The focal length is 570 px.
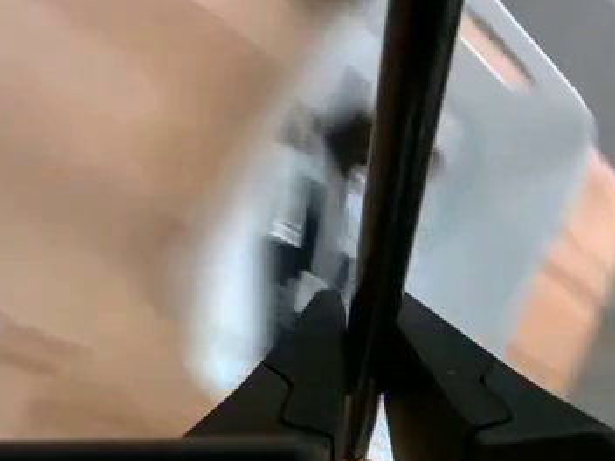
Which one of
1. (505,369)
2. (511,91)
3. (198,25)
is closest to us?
(505,369)

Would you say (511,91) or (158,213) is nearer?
(158,213)

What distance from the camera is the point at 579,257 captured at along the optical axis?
1.350 ft

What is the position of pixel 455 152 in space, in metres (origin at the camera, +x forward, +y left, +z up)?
(0.337, -0.088, 0.046)

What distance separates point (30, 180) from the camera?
0.243 meters

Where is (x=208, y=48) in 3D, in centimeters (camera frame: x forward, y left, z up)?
(27.1, 4.7, 8.7)

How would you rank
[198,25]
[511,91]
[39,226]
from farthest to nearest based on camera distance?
[511,91] > [198,25] > [39,226]

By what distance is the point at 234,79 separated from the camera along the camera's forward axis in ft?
0.915

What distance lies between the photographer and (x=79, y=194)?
0.252 m

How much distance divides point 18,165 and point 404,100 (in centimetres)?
21.8

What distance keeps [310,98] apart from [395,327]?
0.731ft

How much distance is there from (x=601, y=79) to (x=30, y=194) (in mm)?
1850

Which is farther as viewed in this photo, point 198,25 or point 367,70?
point 367,70

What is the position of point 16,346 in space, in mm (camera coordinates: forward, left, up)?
(247, 125, -50)

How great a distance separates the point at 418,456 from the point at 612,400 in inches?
85.41

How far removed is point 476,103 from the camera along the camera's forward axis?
1.021 feet

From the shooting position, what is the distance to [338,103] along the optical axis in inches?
11.86

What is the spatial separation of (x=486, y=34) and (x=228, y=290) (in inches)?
6.94

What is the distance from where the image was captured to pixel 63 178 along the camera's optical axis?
9.79 inches

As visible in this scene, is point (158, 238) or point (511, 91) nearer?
point (158, 238)

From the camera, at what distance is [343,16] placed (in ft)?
0.989

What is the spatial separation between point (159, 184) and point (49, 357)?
0.091 meters

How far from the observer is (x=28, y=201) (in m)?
0.243
